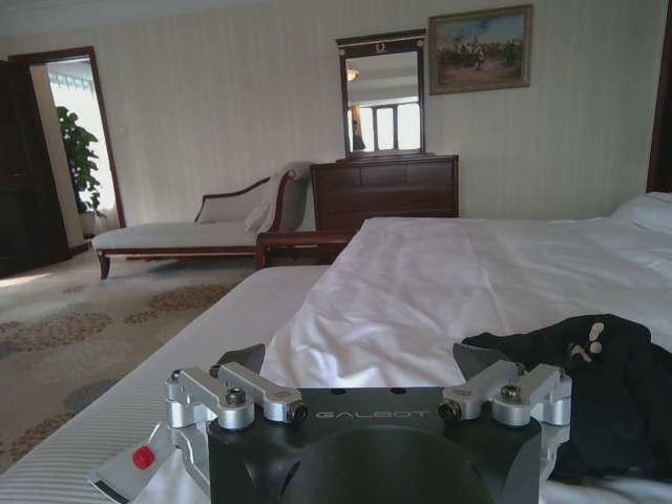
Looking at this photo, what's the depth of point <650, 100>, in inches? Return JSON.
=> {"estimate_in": 127.1}
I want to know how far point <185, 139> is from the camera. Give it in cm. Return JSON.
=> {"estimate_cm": 391.8}
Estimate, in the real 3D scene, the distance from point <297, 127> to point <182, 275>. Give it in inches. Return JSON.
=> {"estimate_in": 65.2}
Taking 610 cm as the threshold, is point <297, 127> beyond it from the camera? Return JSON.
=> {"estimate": false}
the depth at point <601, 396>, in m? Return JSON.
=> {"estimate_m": 0.396}
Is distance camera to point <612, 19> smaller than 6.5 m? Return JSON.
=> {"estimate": true}
